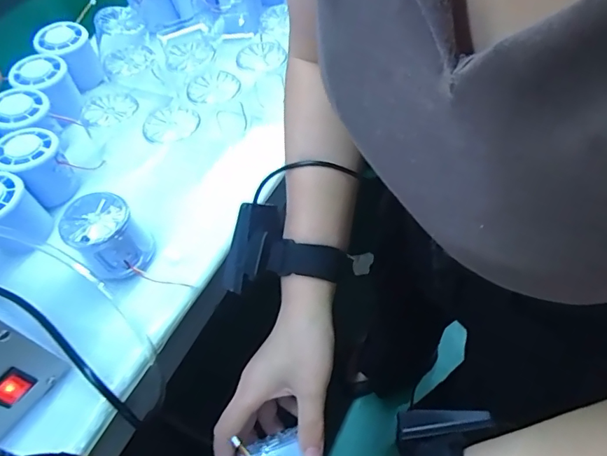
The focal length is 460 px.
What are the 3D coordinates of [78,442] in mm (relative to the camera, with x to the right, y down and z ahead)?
(-166, 161, 357)

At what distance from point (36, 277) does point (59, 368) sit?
107 mm

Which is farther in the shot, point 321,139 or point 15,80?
point 15,80

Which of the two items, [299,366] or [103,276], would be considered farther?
[103,276]

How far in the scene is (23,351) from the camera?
0.34 meters

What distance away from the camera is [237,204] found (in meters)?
0.52

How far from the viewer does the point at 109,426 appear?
36.8 centimetres

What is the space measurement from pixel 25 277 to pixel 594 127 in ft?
1.53

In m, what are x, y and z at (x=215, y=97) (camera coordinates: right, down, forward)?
(-0.090, -0.137, 0.500)

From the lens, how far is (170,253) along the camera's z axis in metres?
0.47

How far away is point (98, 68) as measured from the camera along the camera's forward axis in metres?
0.59

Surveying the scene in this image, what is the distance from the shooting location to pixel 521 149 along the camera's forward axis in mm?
144

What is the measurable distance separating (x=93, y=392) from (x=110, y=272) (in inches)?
3.86

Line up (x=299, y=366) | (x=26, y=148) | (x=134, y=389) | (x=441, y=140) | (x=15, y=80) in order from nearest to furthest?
(x=441, y=140) → (x=299, y=366) → (x=134, y=389) → (x=26, y=148) → (x=15, y=80)

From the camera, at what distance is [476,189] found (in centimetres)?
17.0

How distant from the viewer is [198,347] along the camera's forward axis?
1.517ft

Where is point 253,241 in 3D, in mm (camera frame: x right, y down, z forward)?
(-35, 10, 344)

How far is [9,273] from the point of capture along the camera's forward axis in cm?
44.4

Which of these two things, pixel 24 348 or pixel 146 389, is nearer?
pixel 24 348

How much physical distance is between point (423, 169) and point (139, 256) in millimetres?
305

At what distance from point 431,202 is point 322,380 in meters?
0.16

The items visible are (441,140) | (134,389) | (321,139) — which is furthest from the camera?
(134,389)

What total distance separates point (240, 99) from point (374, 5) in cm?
34.2
